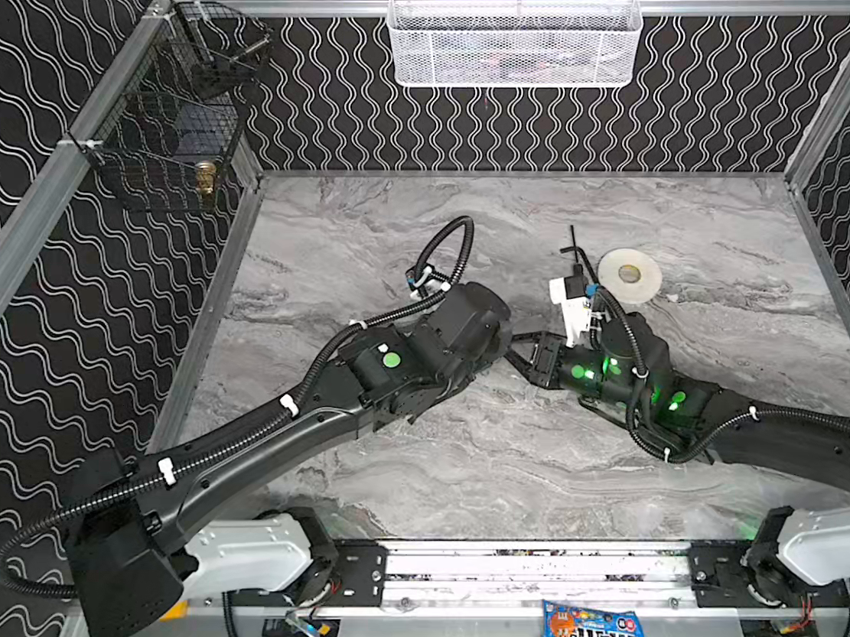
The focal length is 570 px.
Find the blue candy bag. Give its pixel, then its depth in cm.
(568, 632), 70.0 cm
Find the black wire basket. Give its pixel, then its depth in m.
(166, 132), 0.951 m
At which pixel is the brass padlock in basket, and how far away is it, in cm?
(206, 170), 82.4 cm
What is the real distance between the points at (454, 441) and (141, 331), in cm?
51.3
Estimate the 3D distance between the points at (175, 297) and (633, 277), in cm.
81.0
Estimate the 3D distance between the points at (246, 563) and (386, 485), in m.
0.299
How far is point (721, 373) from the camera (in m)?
0.943
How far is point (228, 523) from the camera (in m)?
0.560
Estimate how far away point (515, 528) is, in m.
0.801
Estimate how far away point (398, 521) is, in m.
0.808
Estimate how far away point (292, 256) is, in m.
1.096
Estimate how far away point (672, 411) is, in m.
0.624
